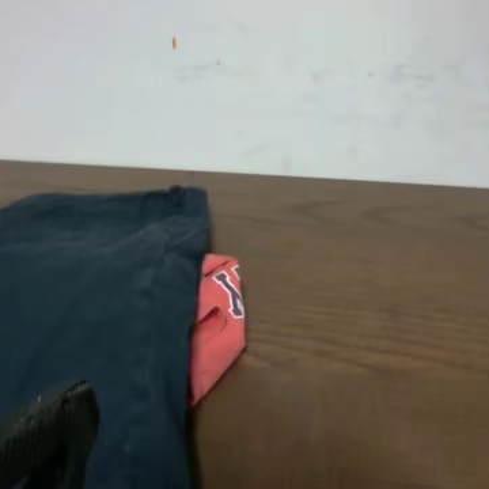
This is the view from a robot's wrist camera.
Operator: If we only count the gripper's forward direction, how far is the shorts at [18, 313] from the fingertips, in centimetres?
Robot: ~17.3 centimetres.
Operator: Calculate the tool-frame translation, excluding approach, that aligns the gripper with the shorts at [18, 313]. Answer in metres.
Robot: Left: 0.194 metres / down: 0.099 metres.
